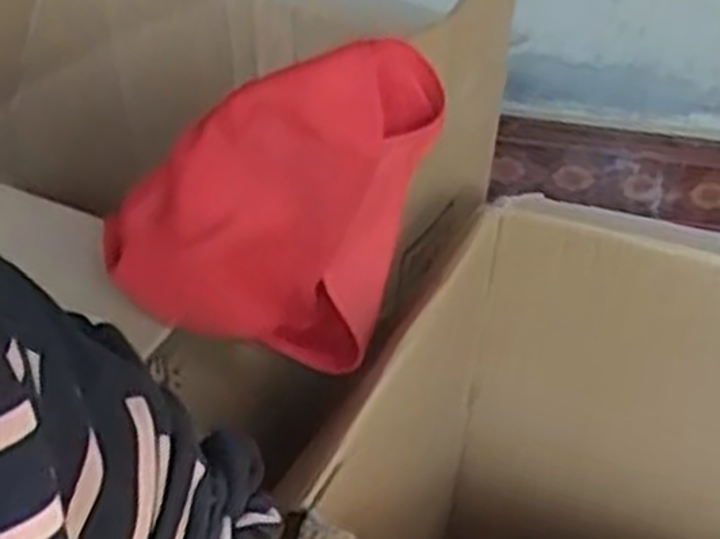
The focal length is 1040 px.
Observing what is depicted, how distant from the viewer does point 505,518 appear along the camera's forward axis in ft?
2.965

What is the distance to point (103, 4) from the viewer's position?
942 mm

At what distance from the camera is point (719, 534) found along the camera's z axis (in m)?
0.804

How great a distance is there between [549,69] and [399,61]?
721 millimetres

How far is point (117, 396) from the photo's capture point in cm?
27.7

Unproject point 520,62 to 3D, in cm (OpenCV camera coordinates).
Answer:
(21.1, -27.2, 136.4)

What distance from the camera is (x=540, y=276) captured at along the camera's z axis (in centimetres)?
75.5

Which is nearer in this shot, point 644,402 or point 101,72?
point 644,402

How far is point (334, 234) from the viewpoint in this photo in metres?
0.665

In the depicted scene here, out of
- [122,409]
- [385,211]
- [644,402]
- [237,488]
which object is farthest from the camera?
[644,402]

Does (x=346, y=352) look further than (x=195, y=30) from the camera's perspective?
No

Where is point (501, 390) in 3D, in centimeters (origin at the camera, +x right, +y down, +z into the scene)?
(11.3, 9.8, 83.3)

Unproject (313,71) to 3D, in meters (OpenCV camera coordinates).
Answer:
(-0.027, -0.117, 0.621)

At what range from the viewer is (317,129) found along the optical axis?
63.3 cm

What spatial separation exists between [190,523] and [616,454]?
22.77 inches

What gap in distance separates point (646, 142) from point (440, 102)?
0.718 metres

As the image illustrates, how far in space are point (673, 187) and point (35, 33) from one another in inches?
32.10

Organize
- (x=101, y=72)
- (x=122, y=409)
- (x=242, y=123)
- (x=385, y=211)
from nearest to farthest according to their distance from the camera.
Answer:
(x=122, y=409), (x=242, y=123), (x=385, y=211), (x=101, y=72)

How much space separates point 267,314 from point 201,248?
0.229ft

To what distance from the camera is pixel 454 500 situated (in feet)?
3.014

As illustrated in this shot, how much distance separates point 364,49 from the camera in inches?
26.09

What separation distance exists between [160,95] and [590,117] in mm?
602

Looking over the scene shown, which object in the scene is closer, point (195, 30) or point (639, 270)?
point (639, 270)
